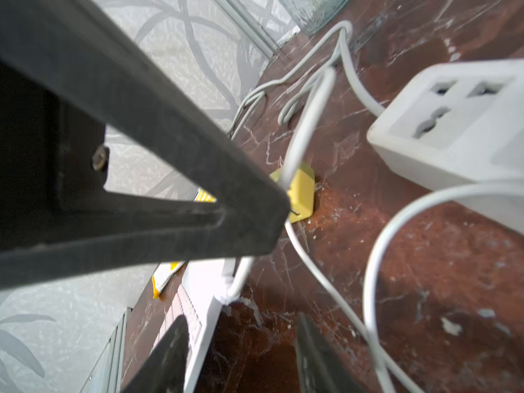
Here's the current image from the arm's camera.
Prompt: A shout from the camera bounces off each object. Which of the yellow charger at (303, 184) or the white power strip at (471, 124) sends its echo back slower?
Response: the yellow charger

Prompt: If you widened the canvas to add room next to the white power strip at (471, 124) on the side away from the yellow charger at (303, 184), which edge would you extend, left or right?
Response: right

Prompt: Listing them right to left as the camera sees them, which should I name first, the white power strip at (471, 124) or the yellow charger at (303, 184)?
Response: the white power strip

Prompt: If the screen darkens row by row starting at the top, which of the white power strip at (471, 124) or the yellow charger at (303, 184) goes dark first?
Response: the white power strip

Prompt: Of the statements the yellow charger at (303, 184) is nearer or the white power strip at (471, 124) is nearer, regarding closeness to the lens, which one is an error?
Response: the yellow charger is nearer

